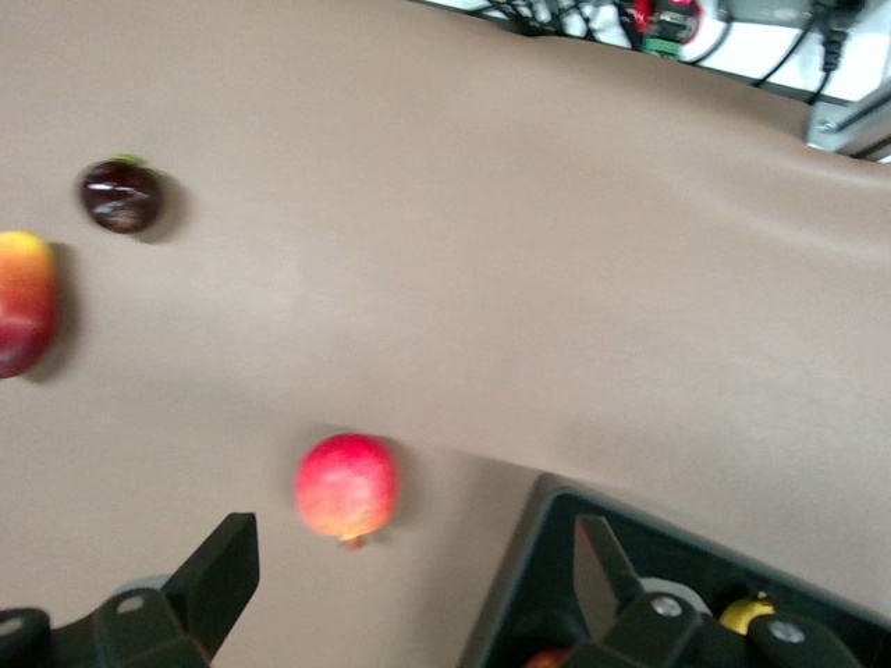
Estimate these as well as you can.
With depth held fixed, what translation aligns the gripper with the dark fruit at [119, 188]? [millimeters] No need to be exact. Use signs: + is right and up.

(-252, 159)

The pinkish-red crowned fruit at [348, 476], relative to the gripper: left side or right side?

left

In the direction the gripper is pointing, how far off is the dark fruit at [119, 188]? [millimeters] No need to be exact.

273

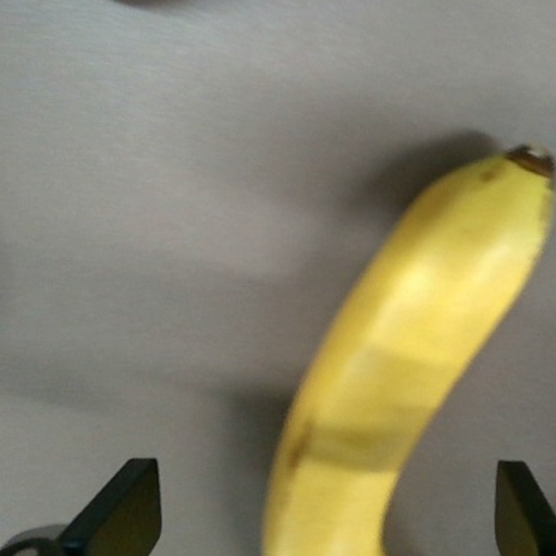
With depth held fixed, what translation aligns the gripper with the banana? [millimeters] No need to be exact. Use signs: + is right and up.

(33, 65)

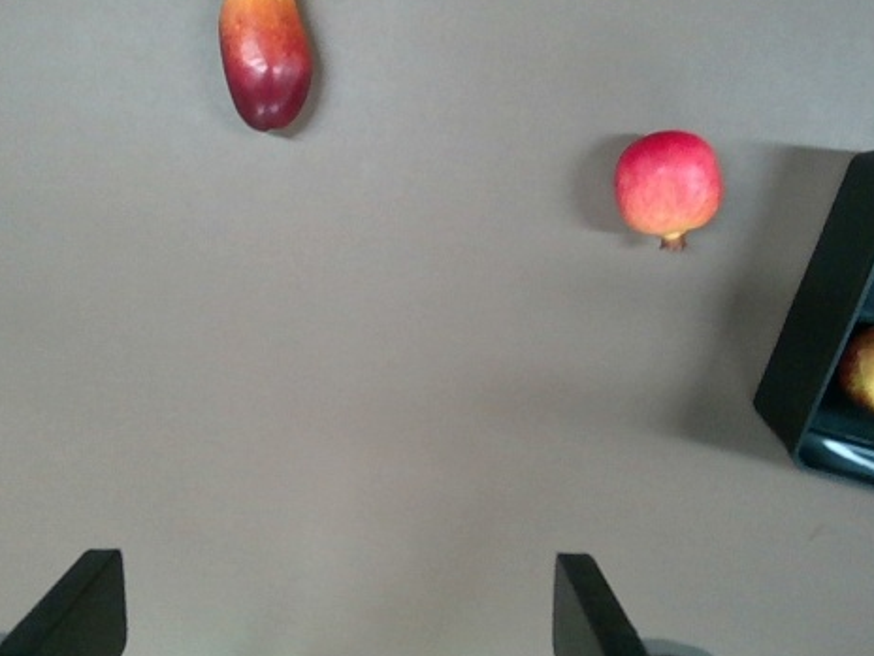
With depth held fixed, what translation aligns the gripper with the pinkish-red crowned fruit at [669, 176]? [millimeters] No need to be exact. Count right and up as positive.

(210, 129)

